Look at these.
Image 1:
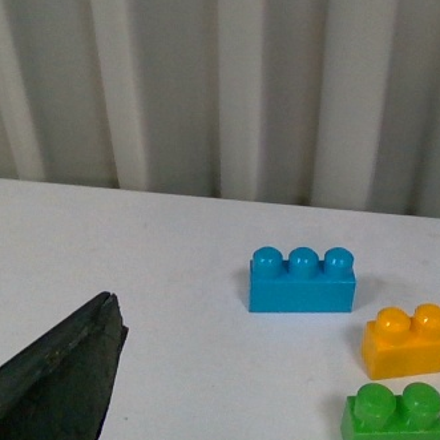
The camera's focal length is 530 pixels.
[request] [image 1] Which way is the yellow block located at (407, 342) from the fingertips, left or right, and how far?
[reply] 0.087 meters to the right or so.
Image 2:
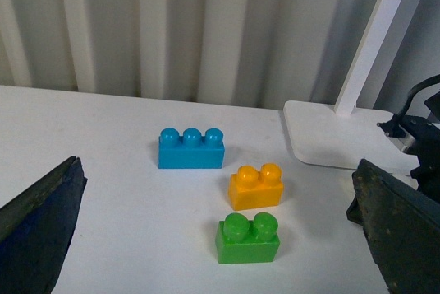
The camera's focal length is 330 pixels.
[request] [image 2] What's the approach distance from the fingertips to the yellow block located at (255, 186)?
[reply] About 0.234 meters, forward only.
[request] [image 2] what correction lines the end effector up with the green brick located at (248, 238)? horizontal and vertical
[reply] Translate 0.059 meters to the right and 0.236 meters down.
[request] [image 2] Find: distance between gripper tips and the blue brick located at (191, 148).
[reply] approx 0.378 meters
